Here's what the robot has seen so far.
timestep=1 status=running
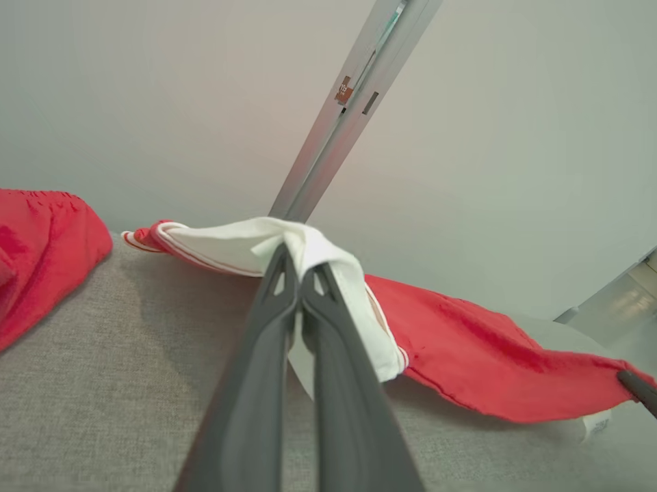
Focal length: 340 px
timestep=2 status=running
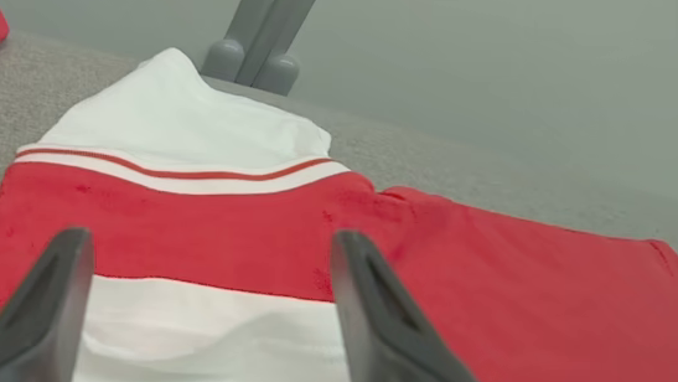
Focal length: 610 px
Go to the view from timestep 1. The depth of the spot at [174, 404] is 16.1 cm.
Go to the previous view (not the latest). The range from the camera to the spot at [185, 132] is 44.6 cm.
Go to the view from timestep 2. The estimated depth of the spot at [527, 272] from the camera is 35.2 cm.
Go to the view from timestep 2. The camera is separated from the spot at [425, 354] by 8.2 cm.
